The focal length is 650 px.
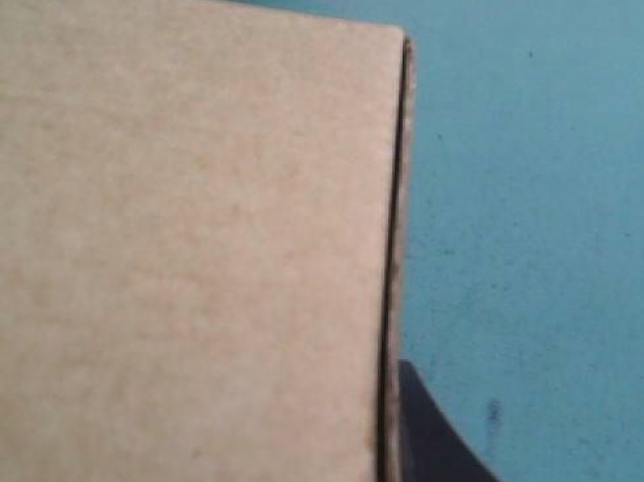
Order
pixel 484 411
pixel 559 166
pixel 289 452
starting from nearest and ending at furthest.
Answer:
pixel 289 452 < pixel 484 411 < pixel 559 166

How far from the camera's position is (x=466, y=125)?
0.352 meters

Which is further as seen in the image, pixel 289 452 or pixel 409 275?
pixel 409 275

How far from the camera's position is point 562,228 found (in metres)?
0.323

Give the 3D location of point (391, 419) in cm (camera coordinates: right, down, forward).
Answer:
(1.0, 2.5, 9.0)

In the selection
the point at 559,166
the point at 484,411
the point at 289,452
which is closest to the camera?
the point at 289,452

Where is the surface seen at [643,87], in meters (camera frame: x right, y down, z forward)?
(0.190, -0.091, 0.377)

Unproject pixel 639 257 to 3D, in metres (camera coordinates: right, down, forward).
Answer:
(0.158, 0.008, 0.317)

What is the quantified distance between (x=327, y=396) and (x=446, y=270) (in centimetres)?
23.8

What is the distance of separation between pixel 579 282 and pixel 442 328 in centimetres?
7.4

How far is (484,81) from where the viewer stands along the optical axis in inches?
14.52

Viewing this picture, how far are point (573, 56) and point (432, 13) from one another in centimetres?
8.9

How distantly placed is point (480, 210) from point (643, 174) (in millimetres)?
97

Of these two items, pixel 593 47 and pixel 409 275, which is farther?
pixel 593 47

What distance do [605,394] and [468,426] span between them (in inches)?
2.54

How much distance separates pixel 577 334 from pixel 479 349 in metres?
0.048

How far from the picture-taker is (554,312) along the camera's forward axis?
0.979 ft

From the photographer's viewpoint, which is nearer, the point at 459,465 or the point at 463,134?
the point at 459,465

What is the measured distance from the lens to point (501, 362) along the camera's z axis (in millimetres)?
285

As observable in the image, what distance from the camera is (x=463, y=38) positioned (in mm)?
385

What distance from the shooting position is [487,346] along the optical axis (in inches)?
11.32

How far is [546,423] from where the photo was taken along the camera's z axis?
0.893ft

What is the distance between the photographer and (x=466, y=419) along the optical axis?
27.1 cm
